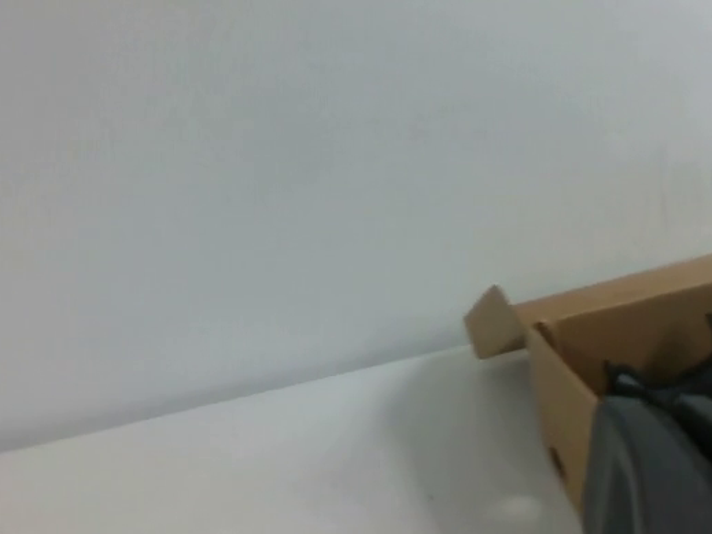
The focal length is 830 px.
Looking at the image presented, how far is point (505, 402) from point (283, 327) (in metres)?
0.225

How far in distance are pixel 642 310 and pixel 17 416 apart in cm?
57.8

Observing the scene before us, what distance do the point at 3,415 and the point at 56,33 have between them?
372mm

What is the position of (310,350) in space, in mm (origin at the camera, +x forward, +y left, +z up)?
(822, 45, -84)

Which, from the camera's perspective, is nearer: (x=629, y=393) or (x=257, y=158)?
(x=629, y=393)

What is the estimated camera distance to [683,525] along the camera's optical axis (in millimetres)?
78

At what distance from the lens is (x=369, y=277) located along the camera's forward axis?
0.793 meters

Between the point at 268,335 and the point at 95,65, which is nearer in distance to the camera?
the point at 95,65

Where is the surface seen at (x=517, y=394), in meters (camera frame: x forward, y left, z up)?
(0.732, -0.142, -0.112)

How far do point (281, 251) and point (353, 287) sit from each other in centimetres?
8.0

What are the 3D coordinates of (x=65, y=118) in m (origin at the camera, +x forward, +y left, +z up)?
(0.675, 0.237, 0.121)

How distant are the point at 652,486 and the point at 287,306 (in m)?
0.716

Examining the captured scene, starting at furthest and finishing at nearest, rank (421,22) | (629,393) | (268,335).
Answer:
(268,335) → (421,22) → (629,393)

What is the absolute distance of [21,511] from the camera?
712mm

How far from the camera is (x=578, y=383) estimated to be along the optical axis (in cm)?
50.0

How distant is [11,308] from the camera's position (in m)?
0.744

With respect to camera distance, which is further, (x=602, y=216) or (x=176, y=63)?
(x=602, y=216)

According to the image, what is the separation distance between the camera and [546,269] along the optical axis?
0.814 m

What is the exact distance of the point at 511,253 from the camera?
80.0 centimetres

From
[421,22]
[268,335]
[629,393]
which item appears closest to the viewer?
[629,393]

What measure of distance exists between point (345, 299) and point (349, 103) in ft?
0.642

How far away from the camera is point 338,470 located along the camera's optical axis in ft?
2.235

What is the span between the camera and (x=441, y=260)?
79.5 centimetres
